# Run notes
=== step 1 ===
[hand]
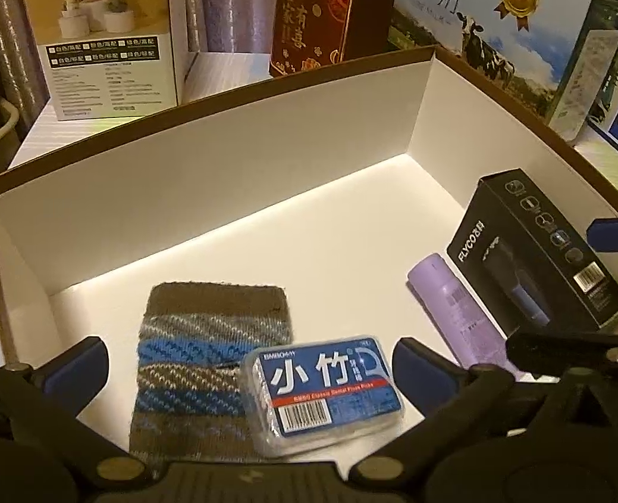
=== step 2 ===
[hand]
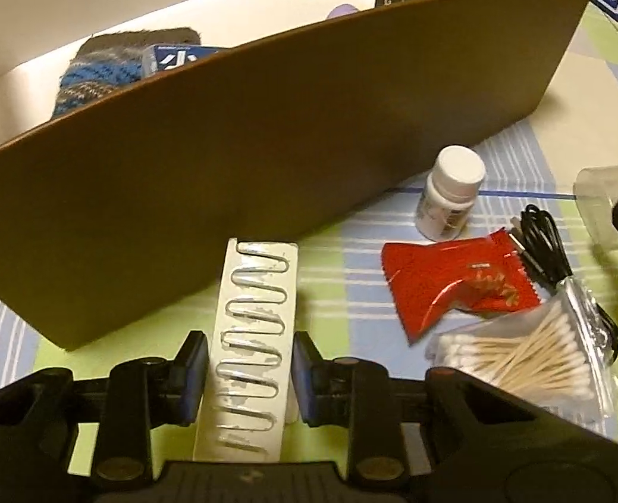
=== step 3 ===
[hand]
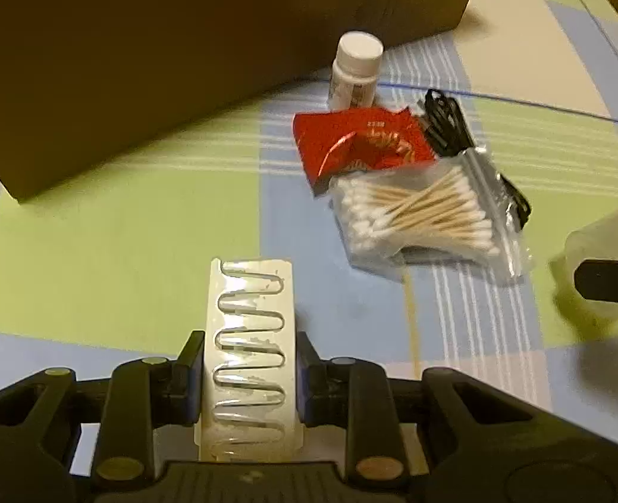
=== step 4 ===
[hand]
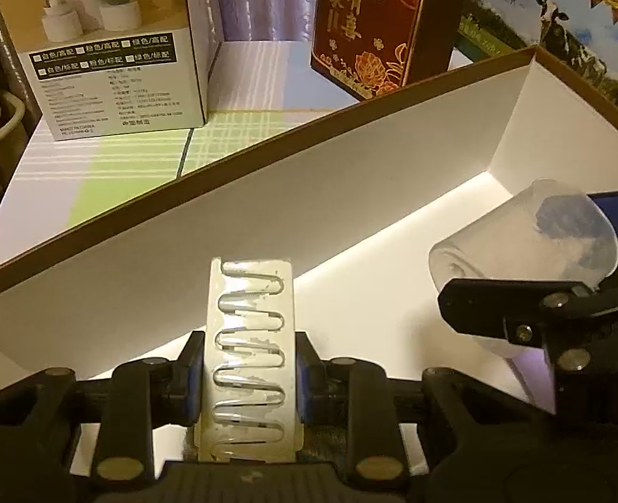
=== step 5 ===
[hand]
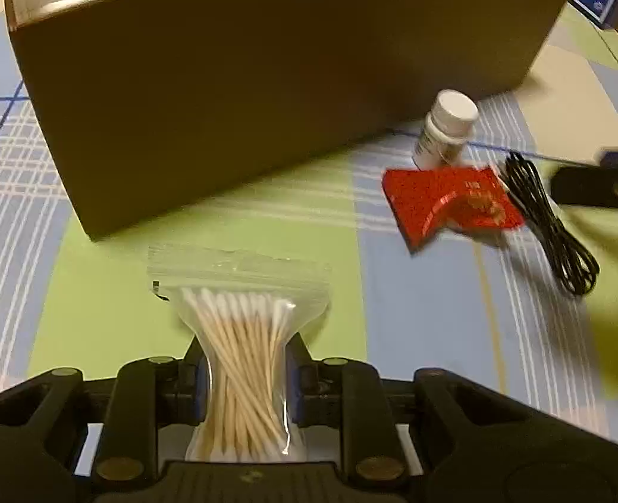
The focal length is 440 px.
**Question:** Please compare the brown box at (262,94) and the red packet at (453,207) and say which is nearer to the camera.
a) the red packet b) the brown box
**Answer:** b)

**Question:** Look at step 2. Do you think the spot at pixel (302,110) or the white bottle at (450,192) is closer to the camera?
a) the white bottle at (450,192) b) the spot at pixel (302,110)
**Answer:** b)

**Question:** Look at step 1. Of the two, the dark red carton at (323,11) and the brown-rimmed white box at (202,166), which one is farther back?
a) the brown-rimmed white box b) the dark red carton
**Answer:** b)

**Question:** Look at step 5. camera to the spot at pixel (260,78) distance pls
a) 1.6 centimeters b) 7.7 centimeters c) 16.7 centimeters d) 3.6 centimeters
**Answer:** c)

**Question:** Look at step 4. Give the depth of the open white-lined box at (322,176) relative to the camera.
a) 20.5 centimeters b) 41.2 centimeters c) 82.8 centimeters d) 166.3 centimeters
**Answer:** a)

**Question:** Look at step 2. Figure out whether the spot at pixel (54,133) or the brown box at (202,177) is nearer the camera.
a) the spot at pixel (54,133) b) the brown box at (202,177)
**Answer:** a)

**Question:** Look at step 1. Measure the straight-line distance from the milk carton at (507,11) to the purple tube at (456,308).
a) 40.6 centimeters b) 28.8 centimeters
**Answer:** b)

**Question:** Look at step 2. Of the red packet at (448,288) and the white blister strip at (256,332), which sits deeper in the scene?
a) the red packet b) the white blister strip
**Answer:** a)

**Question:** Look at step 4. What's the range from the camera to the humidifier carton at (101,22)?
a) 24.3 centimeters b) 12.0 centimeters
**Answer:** a)

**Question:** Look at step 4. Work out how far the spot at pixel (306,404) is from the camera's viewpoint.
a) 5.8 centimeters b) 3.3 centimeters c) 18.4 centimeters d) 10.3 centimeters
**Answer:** d)

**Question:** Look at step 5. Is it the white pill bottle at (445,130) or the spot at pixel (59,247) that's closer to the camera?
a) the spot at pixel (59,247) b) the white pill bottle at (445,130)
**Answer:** a)

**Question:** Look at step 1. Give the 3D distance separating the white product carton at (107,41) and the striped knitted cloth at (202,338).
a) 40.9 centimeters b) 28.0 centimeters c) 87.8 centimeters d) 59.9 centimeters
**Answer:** b)

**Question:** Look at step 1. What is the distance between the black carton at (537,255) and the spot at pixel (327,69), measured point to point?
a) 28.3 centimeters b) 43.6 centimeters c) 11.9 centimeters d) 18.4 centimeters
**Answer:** d)

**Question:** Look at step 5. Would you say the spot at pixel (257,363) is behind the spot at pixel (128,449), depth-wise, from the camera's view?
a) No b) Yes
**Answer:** b)

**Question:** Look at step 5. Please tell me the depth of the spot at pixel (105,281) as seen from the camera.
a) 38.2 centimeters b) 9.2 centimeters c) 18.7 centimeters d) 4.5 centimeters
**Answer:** c)

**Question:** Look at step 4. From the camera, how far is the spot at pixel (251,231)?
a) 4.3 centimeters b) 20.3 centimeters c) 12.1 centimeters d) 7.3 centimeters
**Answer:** b)

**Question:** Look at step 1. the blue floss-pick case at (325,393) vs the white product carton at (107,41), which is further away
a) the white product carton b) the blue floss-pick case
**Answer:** a)

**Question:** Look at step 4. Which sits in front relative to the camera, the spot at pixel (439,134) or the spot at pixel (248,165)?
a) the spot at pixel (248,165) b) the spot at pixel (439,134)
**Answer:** a)

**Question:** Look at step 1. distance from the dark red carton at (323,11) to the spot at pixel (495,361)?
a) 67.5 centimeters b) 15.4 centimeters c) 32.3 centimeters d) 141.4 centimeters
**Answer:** c)

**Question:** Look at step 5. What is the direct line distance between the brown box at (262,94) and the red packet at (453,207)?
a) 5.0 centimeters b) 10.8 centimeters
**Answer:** b)

